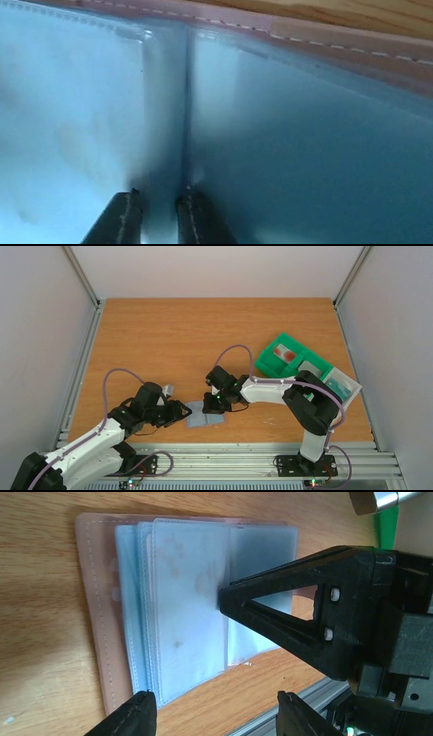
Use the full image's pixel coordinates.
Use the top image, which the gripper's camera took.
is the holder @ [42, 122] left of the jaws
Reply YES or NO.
YES

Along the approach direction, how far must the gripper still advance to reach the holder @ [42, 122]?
~14 millimeters

